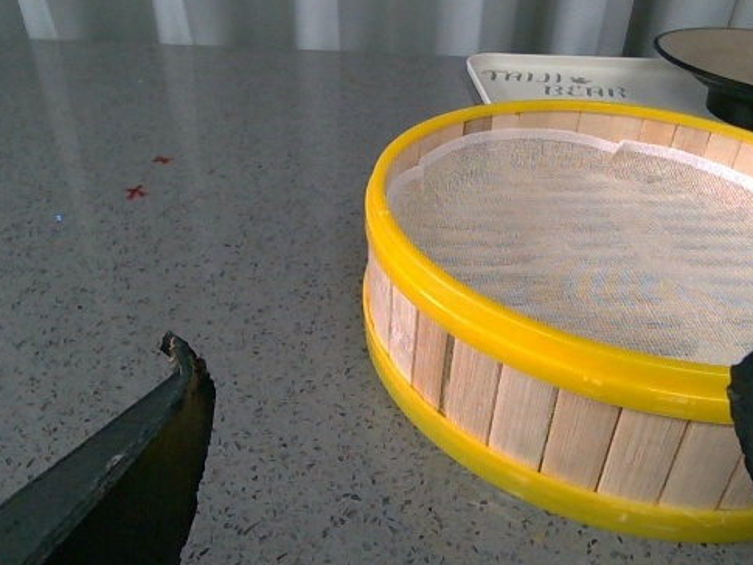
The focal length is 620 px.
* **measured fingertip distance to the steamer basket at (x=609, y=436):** 9.5 cm
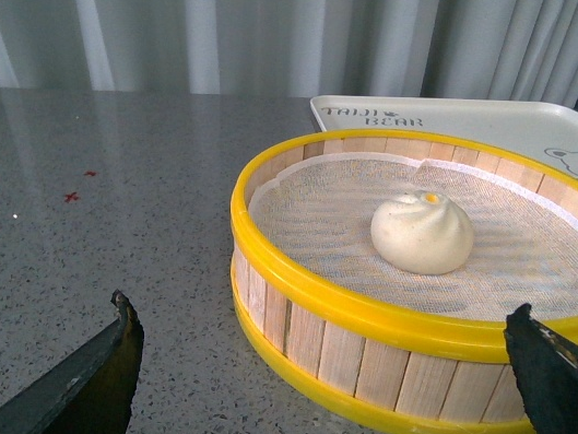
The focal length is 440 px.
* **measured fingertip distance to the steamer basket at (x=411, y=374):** 9.0 cm
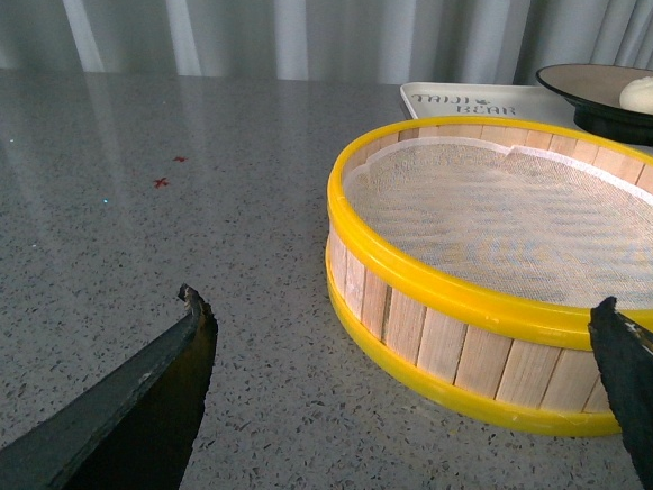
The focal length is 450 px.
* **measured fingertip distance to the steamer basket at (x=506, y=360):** 9.6 cm
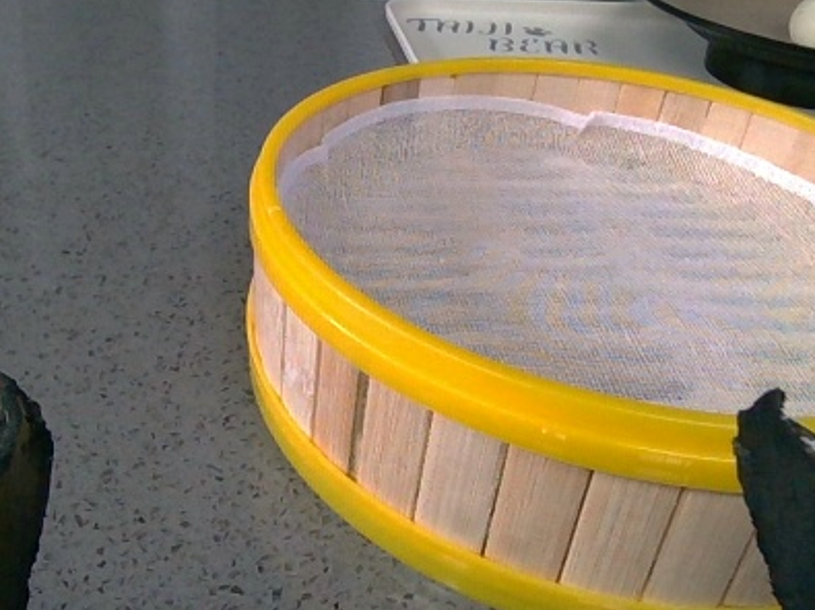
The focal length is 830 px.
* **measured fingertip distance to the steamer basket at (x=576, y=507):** 9.4 cm
